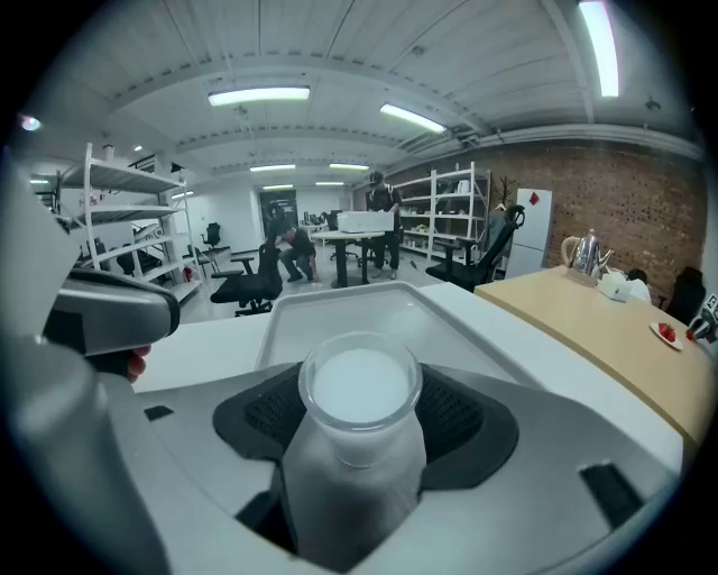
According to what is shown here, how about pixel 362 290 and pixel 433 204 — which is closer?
pixel 362 290

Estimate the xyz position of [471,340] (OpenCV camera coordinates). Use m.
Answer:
(0.147, 0.075, 0.189)

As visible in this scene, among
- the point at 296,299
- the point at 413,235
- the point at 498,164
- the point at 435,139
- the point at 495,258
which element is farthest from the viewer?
the point at 413,235

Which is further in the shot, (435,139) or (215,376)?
(435,139)

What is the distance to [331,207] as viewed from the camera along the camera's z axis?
594.1cm

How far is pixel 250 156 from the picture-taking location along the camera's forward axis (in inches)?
133.33

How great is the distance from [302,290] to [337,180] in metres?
5.230

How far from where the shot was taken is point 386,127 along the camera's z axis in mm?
2748

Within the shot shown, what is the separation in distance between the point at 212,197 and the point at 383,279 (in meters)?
6.439

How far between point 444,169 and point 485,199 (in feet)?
4.548

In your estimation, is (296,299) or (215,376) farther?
(296,299)

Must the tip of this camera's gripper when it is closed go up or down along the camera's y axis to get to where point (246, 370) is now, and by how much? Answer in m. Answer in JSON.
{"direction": "down", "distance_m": 0.058}

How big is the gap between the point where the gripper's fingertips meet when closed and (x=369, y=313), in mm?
176

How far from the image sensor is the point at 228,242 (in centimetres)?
519.5

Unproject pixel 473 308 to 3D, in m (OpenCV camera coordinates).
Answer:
(0.237, 0.052, 0.306)

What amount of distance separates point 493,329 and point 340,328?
256 mm

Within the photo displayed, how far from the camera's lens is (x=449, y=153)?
9.991 ft

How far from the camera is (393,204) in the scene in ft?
7.363

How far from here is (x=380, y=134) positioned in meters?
3.068

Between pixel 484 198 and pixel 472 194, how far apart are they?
0.510m

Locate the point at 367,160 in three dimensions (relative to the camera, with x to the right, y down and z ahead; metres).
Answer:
(0.291, -3.869, 4.666)

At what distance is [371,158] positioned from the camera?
454.5cm

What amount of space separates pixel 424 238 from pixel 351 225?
8.861 feet

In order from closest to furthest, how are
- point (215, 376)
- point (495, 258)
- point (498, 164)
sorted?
point (215, 376)
point (495, 258)
point (498, 164)

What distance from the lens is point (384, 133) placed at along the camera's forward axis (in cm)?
299.6

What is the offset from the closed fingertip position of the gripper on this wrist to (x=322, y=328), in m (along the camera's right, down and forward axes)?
(-0.047, 0.017, 0.144)

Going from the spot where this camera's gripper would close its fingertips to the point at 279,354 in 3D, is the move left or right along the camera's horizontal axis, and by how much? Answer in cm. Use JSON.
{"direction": "left", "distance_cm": 9.2}
